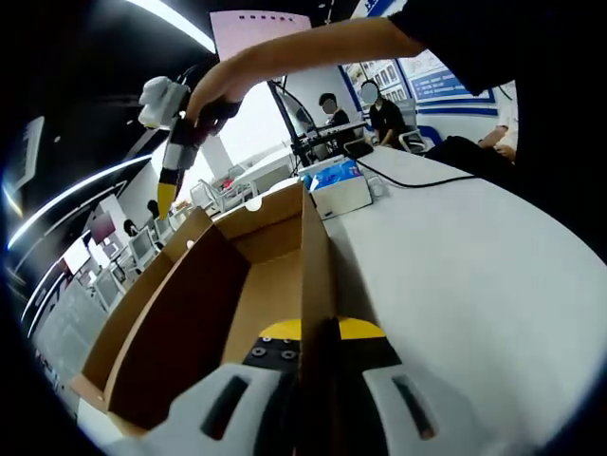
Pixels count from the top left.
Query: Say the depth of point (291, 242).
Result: About 0.289 metres
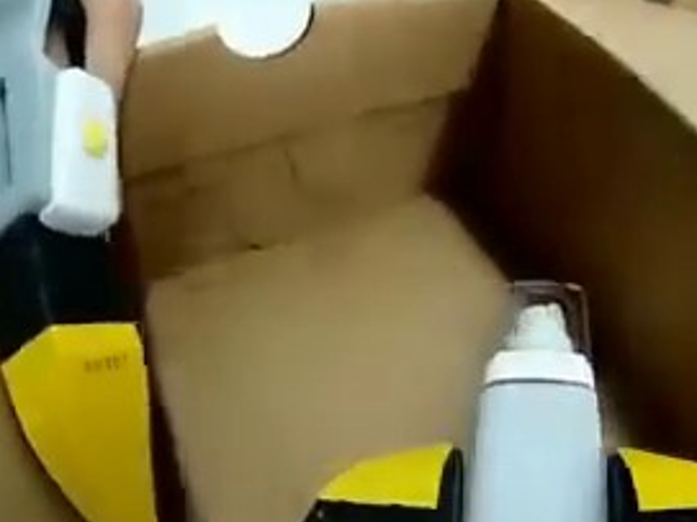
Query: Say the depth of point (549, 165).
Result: About 0.154 metres
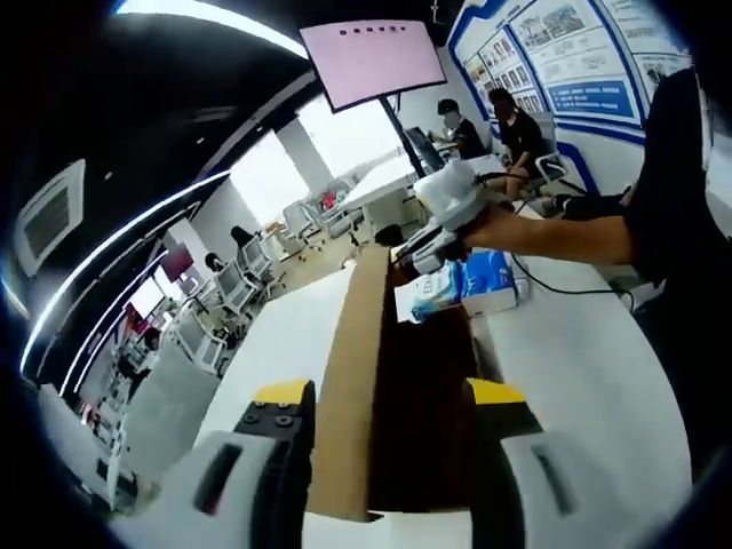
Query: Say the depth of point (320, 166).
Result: About 3.965 metres
